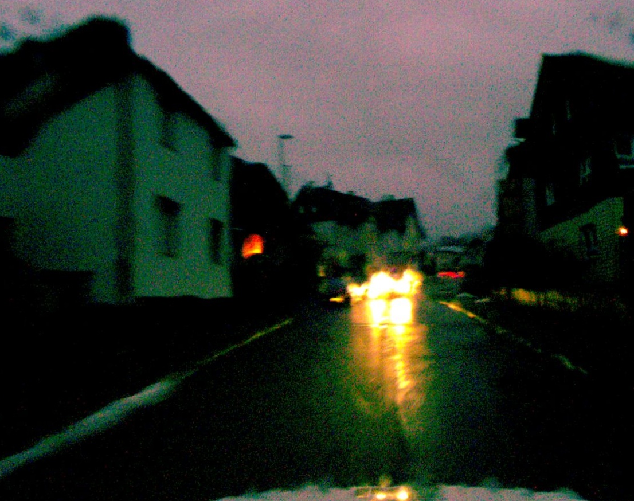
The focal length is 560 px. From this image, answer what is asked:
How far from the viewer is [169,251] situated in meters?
13.8

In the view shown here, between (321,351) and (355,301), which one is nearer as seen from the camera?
(321,351)

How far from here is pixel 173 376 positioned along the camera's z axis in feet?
28.6

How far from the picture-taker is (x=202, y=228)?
15.8 meters

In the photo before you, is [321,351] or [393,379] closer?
[393,379]

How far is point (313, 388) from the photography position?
24.6 feet

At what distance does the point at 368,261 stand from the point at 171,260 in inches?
2057

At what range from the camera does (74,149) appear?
1308cm

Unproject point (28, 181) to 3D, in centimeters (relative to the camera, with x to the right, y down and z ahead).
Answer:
(-651, -153, 1379)

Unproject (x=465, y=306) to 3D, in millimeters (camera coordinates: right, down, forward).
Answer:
(6705, 2493, 24343)

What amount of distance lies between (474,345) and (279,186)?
27.6 meters

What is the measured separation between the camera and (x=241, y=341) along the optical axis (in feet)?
41.8

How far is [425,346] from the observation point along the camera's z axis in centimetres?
1159

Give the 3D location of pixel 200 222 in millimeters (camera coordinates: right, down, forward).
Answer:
(-3101, -725, 15732)

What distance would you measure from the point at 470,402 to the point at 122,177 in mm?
8954

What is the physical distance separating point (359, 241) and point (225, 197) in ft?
158

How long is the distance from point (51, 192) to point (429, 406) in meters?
10.4

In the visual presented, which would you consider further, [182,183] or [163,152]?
[182,183]

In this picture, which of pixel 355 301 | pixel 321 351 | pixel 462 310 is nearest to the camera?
pixel 321 351

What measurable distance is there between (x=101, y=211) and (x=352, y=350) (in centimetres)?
610

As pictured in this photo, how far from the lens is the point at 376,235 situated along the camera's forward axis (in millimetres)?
66831

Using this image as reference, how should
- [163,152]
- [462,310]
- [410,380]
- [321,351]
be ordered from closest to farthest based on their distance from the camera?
[410,380], [321,351], [163,152], [462,310]

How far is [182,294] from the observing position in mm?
14221
